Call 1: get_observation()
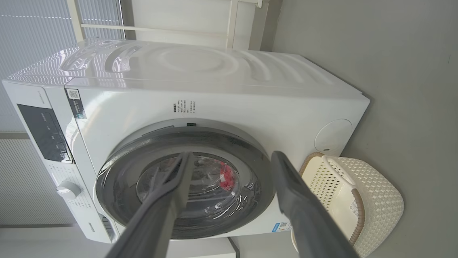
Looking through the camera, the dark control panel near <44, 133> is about forty-two centimetres away.
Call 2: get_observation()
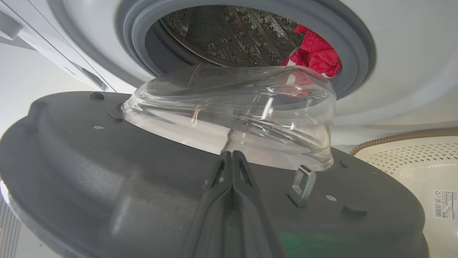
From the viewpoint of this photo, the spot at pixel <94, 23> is twenty-five centimetres away.
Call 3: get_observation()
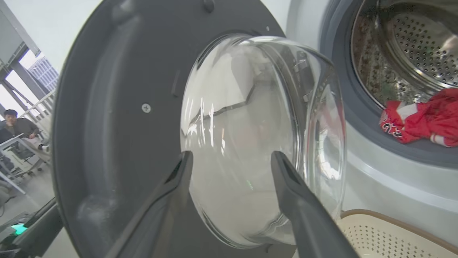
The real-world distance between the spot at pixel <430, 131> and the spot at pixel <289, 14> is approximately thirty-three centimetres.
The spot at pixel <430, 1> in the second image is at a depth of thirteen centimetres.
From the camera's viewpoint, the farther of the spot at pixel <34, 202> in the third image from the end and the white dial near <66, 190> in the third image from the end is the spot at pixel <34, 202> in the third image from the end.
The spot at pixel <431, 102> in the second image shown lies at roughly twenty-six centimetres from the camera.
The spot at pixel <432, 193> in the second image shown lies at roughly thirty-seven centimetres from the camera.
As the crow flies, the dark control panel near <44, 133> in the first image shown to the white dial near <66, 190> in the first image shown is seventeen centimetres.
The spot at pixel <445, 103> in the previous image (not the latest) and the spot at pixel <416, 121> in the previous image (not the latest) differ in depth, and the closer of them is the spot at pixel <445, 103> in the previous image (not the latest).
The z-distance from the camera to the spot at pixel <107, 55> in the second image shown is thirty-three centimetres.
